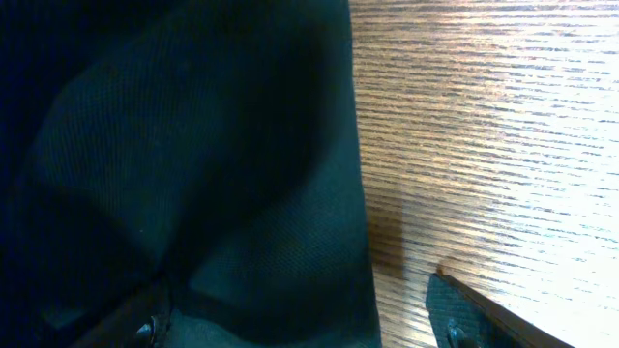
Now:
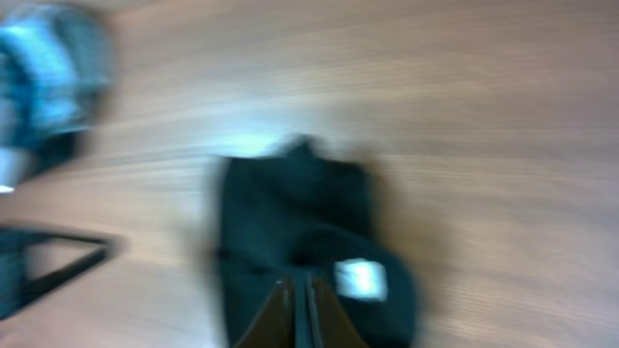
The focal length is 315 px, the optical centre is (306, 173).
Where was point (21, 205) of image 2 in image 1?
out of view
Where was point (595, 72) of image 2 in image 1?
out of view
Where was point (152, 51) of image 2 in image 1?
out of view
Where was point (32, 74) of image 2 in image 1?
out of view
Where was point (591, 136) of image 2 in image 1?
out of view
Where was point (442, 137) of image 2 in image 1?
out of view
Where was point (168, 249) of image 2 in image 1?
out of view
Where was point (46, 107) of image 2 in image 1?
out of view
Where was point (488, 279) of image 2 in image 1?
out of view
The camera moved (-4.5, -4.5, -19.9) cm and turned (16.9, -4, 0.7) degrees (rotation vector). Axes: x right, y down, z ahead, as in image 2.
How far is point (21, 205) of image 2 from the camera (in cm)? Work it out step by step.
Match in image 1: out of view, so can't triangulate
Depth ~ 58.6 cm
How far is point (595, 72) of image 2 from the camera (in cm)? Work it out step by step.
Match in image 1: out of view, so can't triangulate
Depth ~ 23.1 cm
